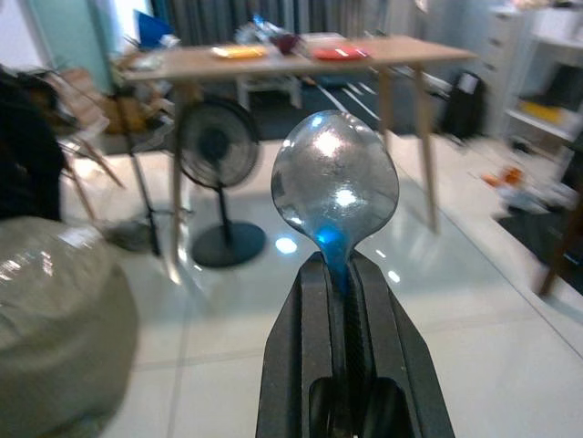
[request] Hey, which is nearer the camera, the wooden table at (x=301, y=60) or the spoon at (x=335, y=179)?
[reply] the spoon
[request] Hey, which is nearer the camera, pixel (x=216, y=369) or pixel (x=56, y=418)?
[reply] pixel (x=56, y=418)
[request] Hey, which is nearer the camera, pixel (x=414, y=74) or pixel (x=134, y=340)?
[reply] pixel (x=134, y=340)
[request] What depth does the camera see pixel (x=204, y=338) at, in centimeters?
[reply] 107.6 cm
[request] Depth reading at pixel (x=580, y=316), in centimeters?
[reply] 109.8 cm
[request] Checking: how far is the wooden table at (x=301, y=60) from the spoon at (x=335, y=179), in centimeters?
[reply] 110.1 cm
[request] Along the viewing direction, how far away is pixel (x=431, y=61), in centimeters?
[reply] 110.3 cm
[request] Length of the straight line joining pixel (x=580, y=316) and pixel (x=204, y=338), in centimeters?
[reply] 111.9 cm
